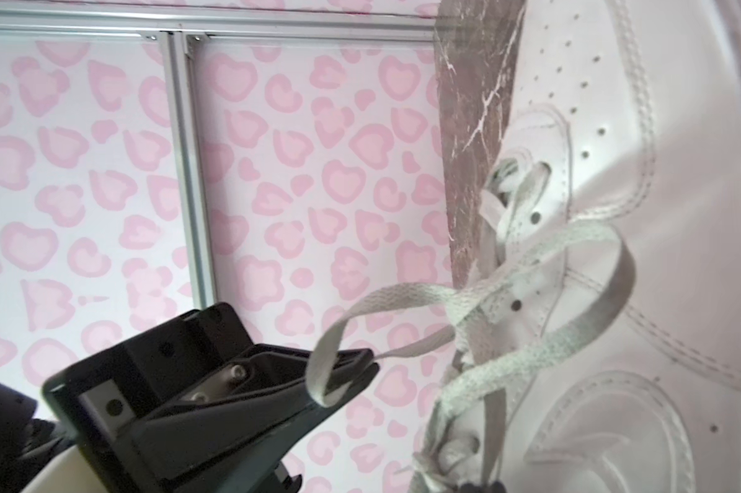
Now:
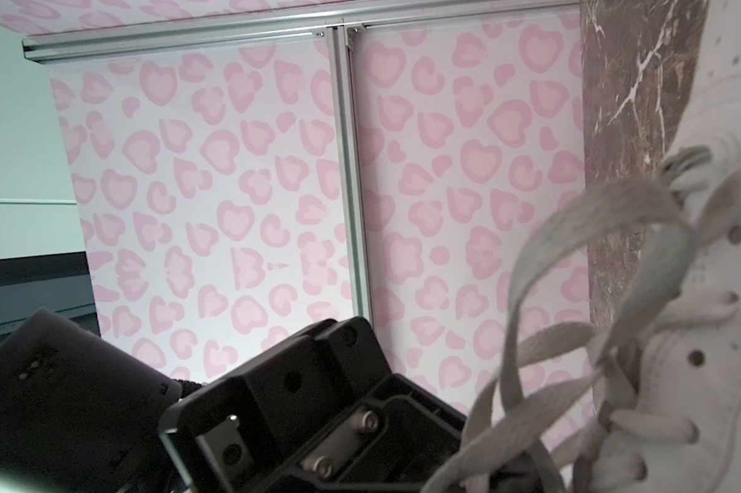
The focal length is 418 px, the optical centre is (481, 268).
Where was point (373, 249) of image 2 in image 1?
[223, 274]
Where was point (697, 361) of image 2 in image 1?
[517, 307]
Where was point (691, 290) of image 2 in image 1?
[511, 259]
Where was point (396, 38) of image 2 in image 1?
[246, 52]
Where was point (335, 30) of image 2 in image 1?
[170, 35]
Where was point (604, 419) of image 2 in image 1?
[457, 362]
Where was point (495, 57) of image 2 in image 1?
[354, 82]
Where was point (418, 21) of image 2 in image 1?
[271, 38]
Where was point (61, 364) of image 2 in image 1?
moved
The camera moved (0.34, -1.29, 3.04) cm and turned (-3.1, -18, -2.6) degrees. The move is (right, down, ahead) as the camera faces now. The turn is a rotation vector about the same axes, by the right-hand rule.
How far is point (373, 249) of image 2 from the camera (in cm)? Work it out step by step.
Same point in image 1: (223, 274)
Lens distortion: small
With the camera's turn undone = (223, 274) rotated by (3.1, 18, 2.6) degrees = (379, 244)
Shift in x = 379 - 373 = 6 px, too small to triangulate
Depth by eye ~ 75.8 cm
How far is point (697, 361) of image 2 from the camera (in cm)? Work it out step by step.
Same point in image 1: (517, 307)
Lens distortion: small
With the camera's turn undone = (517, 307) rotated by (3.1, 18, 2.6) degrees = (656, 291)
Shift in y = 291 - 361 = -70 px
Pixels from centre = 291 - 268 = 23 px
Depth = (focal length * move down - pixels from centre * move ahead) / shift = (418 * (-1.29) - 23 * 3.04) / (-70) = (-539.22 - 69.92) / (-70) = -609.14 / (-70) = 8.7 cm
